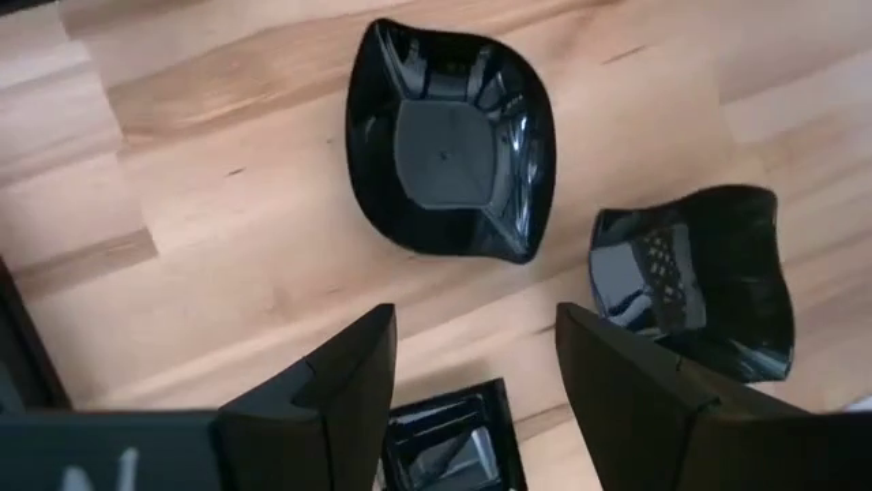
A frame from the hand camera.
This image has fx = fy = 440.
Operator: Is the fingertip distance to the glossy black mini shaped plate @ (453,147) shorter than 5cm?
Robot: No
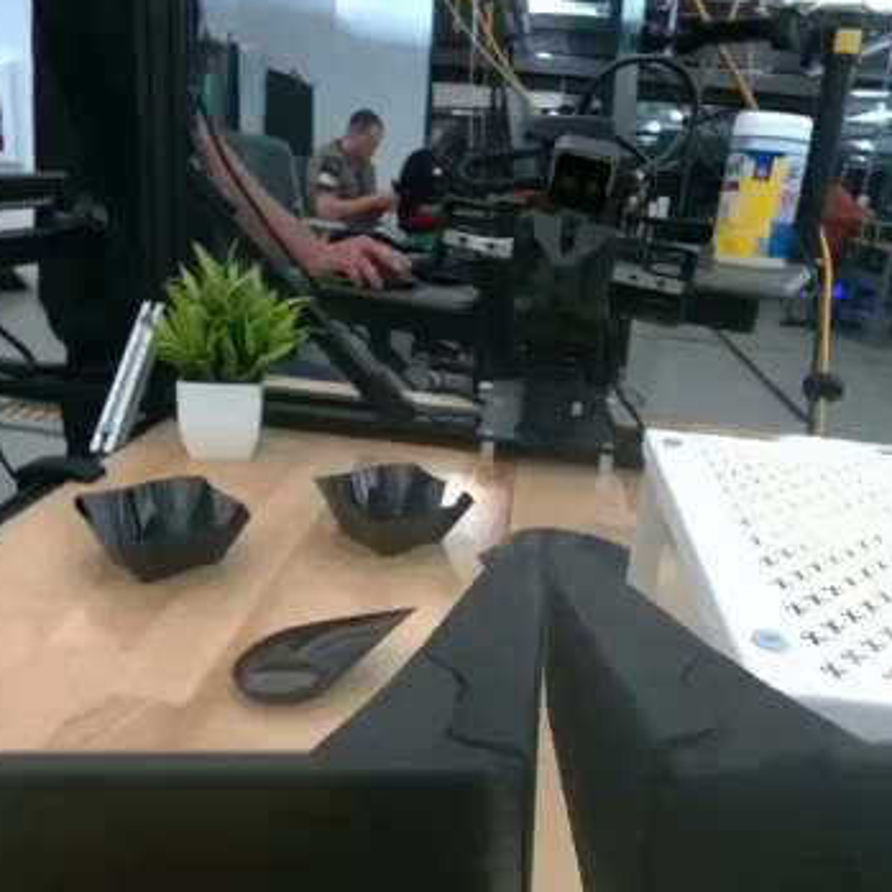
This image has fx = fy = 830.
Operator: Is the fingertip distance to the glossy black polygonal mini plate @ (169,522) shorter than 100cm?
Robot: Yes
